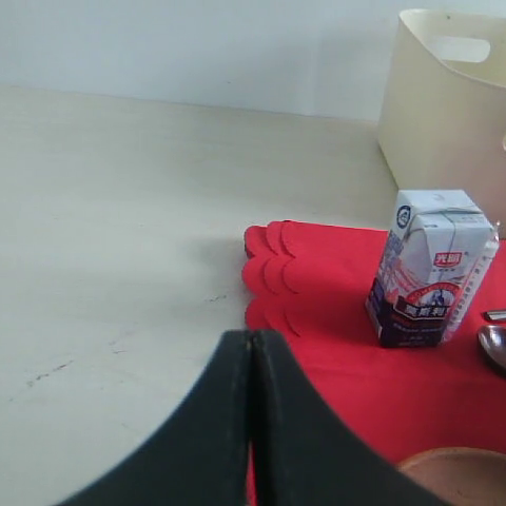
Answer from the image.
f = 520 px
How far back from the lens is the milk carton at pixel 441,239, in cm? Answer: The milk carton at pixel 441,239 sits about 29.3 centimeters away.
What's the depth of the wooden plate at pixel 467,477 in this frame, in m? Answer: That's 0.276 meters.
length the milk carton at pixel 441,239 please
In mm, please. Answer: around 107 millimeters
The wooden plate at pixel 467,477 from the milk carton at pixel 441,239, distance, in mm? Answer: My estimate is 126 millimeters.
